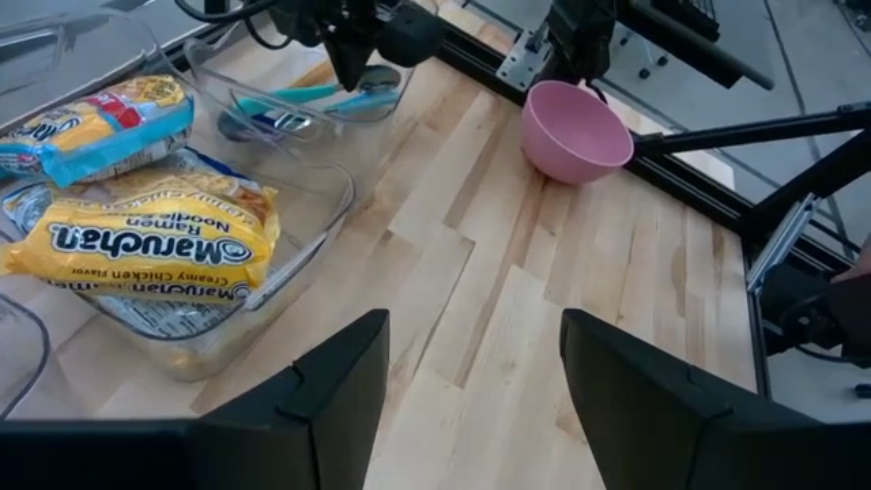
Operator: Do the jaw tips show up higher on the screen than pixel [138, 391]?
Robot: Yes
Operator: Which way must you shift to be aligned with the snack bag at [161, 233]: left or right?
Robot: Left
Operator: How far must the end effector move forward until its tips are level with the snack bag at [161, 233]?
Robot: About 0.14m
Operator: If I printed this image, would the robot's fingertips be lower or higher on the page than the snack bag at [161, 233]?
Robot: Lower
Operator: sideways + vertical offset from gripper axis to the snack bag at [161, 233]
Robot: Left 0.17m; down 0.02m
